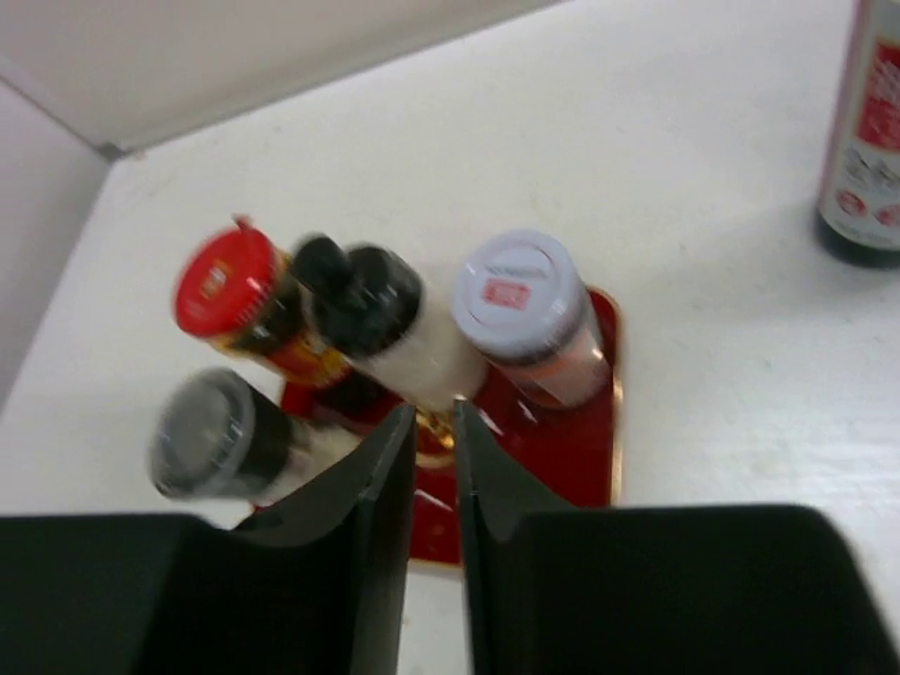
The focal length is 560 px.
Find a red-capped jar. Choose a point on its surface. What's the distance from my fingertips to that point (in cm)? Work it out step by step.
Where the fingertips would meet: pixel (434, 414), depth ≈ 14.9 cm
Red-capped jar: pixel (239, 298), depth ≈ 27.2 cm
Forward = object depth - fingertip depth = 27.2 - 14.9 = 12.3 cm
Right of the fingertips ≈ -10.0 cm
Down from the fingertips ≈ -4.1 cm
Straight-line distance = √(forward² + right² + down²) = √(12.3² + (-10.0)² + (-4.1)²) = 16.4 cm
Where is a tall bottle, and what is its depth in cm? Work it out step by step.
Pixel: (373, 310)
Edges: (351, 360), (421, 281)
Apparent span = √((421 - 351)² + (360 - 281)²) = 106 px
Actual span ≈ 5.3 cm
Distance = focal length × actual span / apparent span = 560 × 5.3 / 106 = 28.0 cm
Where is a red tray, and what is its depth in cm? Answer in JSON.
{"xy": [570, 449], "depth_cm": 31.0}
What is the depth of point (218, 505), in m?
0.403
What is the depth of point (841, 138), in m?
0.230
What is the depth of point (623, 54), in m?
0.420
